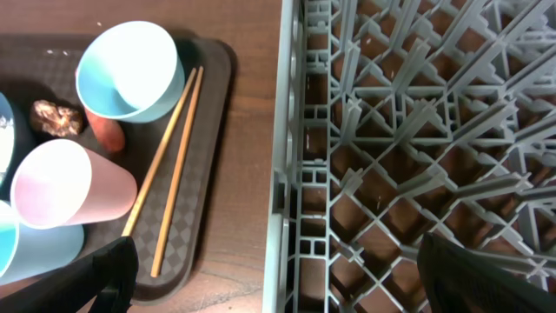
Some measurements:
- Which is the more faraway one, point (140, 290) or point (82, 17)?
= point (82, 17)
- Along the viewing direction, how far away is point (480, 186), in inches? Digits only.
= 8.6
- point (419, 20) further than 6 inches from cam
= Yes.
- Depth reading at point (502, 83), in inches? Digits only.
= 10.7
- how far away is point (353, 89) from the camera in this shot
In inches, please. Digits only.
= 11.7
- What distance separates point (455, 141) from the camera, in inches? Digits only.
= 10.4
